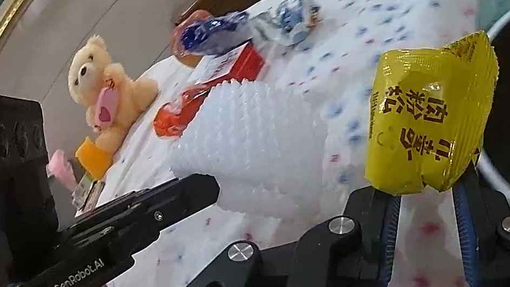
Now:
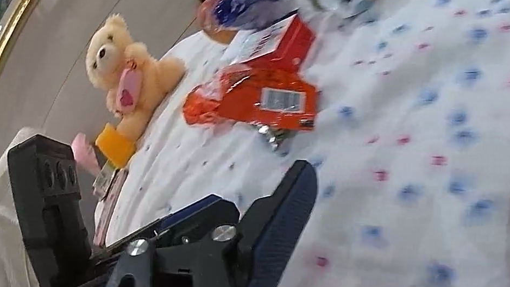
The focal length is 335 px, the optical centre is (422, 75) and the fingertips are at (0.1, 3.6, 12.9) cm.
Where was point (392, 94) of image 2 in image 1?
[311, 108]
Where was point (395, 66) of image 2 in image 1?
[314, 86]
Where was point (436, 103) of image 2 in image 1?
[341, 115]
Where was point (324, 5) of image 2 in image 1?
[269, 36]
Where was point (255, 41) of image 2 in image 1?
[215, 65]
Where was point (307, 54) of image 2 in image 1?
[256, 77]
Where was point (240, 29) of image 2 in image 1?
[204, 54]
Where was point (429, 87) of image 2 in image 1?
[338, 103]
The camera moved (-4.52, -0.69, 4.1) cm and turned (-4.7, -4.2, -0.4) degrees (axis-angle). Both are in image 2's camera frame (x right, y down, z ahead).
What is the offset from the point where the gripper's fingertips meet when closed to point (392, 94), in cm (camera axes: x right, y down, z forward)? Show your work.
Same point in image 1: (311, 108)
Lens distortion: too large to triangulate
Depth by eye ≈ 19.6 cm
Right of the camera = (x - centre x) × depth / focal length = (392 - 422) × 19.6 / 335 = -1.8 cm
Down from the camera = (y - centre y) × depth / focal length = (94 - 75) × 19.6 / 335 = 1.1 cm
Offset = (right, down, depth) - fingertips = (-1.8, 1.1, 19.6) - (0.1, 3.6, 12.9) = (-1.9, -2.5, 6.7) cm
If I closed now, would that point be between the fingertips? no
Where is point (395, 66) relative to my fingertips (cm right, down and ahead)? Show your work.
Same point in image 1: (314, 86)
Lens distortion: small
Without the rotation = (314, 86) rotated by (4.7, 4.2, 0.4) degrees = (340, 58)
Parallax in x = 340 - 395 = -55 px
Pixels from centre = 340 - 422 = -82 px
Depth = (focal length × move right - pixels from centre × move ahead) / parallax = (335 × (-4.52) - (-82) × 4.1) / (-55) = (-1514.2 - (-336.2)) / (-55) = -1178 / (-55) = 21.4 cm
Right of the camera = (x - centre x) × depth / focal length = (395 - 422) × 21.4 / 335 = -1.7 cm
Down from the camera = (y - centre y) × depth / focal length = (66 - 75) × 21.4 / 335 = -0.6 cm
Offset = (right, down, depth) - fingertips = (-1.7, -0.6, 21.4) - (0.1, 3.6, 12.9) = (-1.8, -4.2, 8.5) cm
If I closed now, would that point be between the fingertips? no
